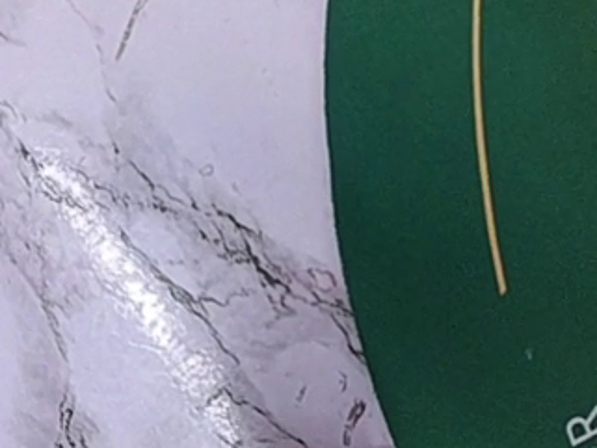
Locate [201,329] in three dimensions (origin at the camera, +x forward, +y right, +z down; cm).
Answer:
(16.4, -2.5, 2.7)

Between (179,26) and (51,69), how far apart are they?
0.04 meters

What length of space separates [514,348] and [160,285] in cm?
9.2

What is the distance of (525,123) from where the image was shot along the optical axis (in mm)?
151

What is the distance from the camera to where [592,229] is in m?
0.15

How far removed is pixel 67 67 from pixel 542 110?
0.13 metres

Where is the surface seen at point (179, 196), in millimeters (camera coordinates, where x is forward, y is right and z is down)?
(165, -31, -7)

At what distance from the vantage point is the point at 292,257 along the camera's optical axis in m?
0.16

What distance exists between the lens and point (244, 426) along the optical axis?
16.2cm

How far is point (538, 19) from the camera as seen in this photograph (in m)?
0.15

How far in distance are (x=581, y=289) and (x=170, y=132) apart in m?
0.11

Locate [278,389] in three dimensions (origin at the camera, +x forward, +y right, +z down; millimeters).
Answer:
(161, -5, 42)

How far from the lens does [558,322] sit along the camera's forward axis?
0.491 feet

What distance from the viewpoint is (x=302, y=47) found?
16.1 cm

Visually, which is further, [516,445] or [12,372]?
[12,372]

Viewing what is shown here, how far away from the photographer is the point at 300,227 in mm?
160

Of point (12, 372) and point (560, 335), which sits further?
point (12, 372)

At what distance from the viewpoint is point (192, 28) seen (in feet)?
0.54

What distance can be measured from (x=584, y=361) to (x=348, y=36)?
3.98 inches

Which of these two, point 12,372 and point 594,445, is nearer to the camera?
point 594,445

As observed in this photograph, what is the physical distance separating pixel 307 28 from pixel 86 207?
0.07 metres
